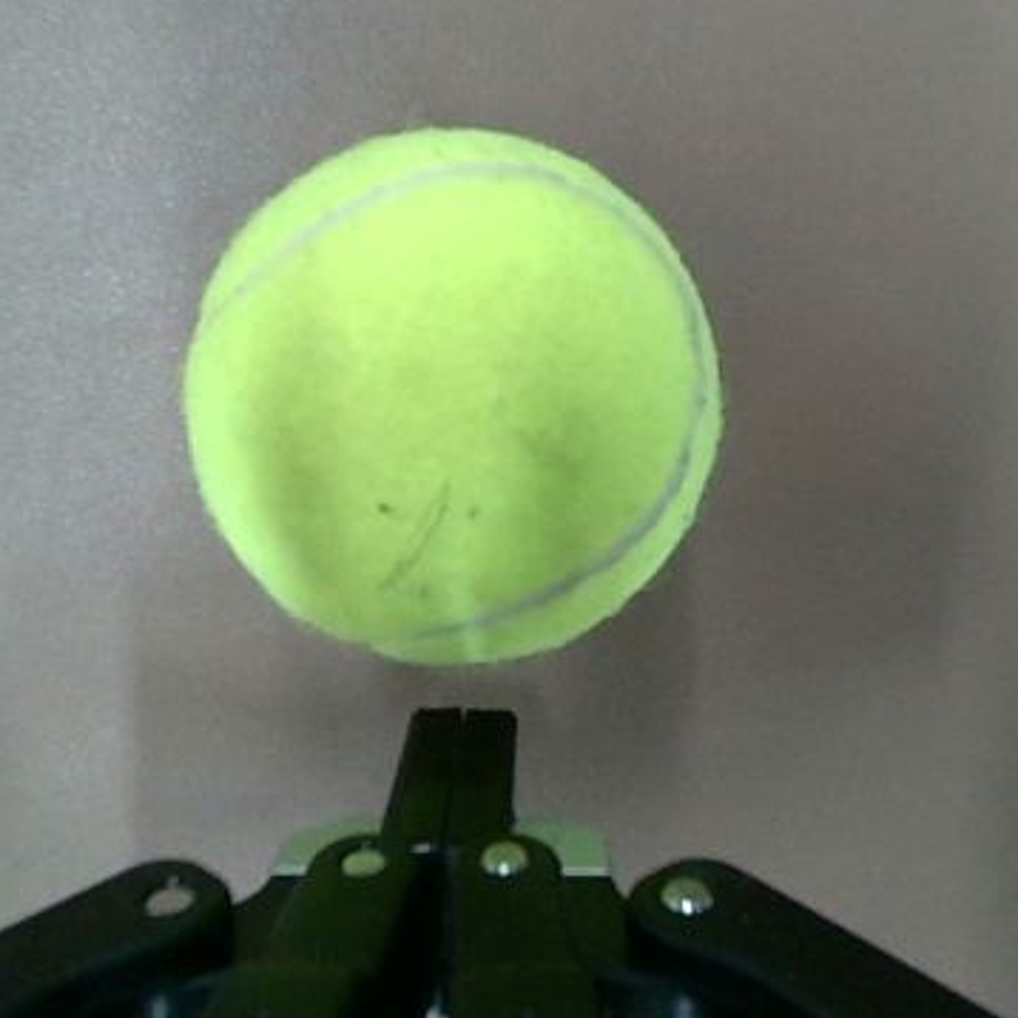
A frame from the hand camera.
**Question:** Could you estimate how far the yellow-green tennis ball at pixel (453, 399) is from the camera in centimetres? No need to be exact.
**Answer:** In camera coordinates, the yellow-green tennis ball at pixel (453, 399) has a depth of 11 centimetres.

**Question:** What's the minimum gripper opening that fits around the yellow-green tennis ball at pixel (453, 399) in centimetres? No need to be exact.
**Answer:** To fit around the yellow-green tennis ball at pixel (453, 399), the fingers should spread 6 centimetres.

